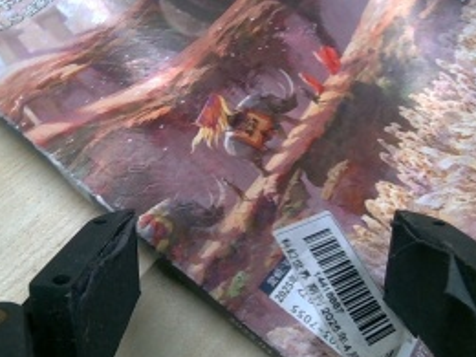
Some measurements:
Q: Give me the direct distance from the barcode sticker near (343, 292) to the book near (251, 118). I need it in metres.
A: 0.061
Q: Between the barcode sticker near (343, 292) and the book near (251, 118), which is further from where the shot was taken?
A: book
